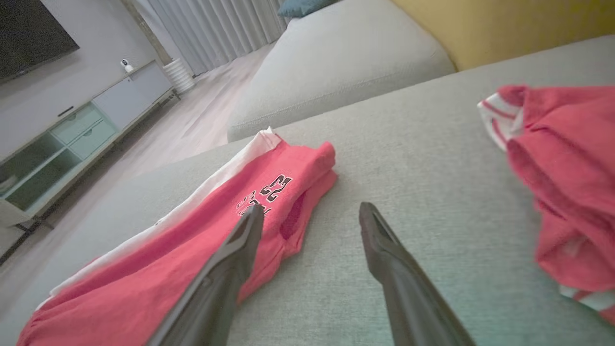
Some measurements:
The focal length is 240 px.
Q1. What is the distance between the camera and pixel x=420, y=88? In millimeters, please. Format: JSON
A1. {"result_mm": 313}

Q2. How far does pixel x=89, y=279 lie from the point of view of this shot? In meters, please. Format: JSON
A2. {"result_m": 0.206}

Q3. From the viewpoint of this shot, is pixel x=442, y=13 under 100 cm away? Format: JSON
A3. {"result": true}

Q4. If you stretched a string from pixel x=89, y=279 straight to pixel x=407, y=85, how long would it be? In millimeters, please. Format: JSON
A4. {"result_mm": 566}

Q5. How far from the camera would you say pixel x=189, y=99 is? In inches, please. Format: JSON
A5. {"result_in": 104.2}

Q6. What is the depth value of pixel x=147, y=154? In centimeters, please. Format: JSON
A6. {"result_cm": 183.6}

